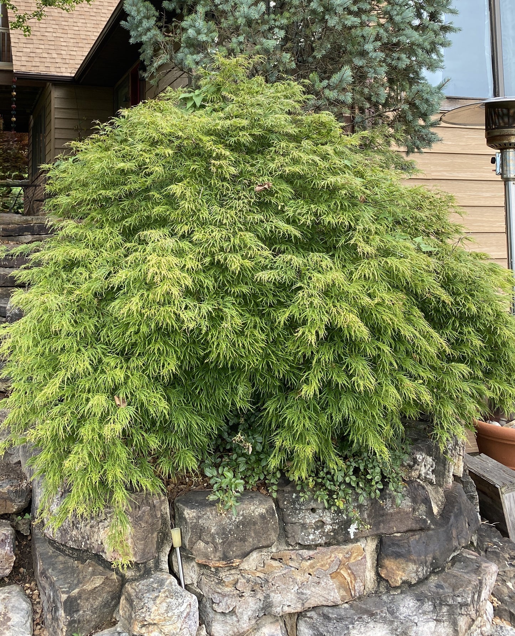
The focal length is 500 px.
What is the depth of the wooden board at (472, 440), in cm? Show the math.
Edges: (469, 429), (469, 453)
Physical size ≈ 24.5 cm
Apparent size = 453 - 429 = 24 px
Depth = focal length × physical size / apparent size = 500 × 24.5 / 24 = 510.4 cm
